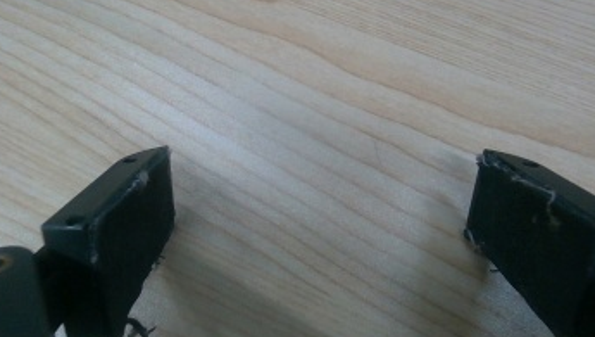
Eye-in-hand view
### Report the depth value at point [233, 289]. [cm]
10.3 centimetres

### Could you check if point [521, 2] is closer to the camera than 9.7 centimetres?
no

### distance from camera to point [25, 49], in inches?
5.0 inches

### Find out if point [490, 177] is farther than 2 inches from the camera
yes

